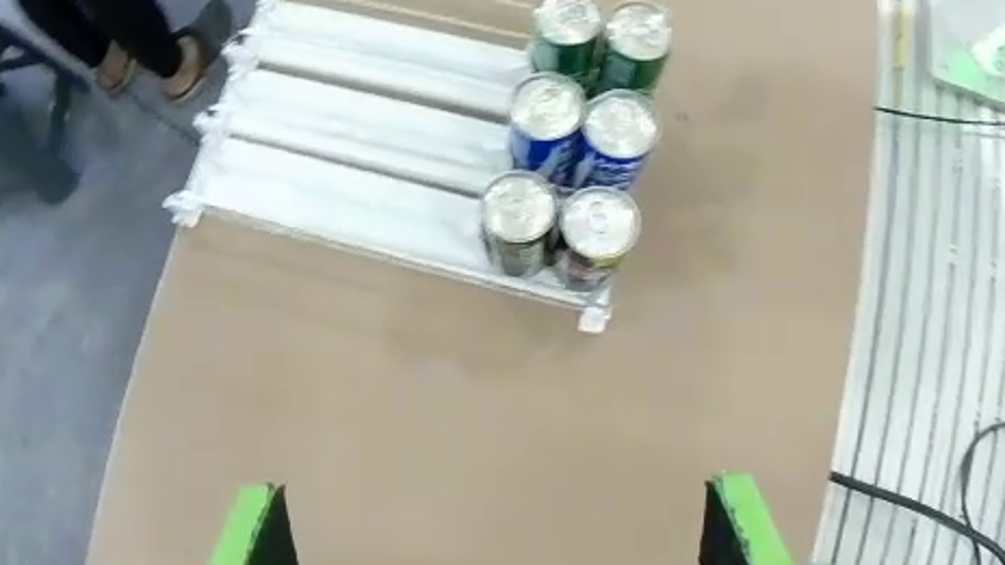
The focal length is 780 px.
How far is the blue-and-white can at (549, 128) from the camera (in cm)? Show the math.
Real size ~ 4.6 cm
Edge pixels: (510, 121), (576, 133)
Apparent size = sqrt((576 - 510)**2 + (133 - 121)**2) = 67 px
Depth = focal length * real size / apparent size = 780 * 4.6 / 67 = 53.6 cm
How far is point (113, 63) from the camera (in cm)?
159.1
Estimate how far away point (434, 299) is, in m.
0.639
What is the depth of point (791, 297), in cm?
64.0
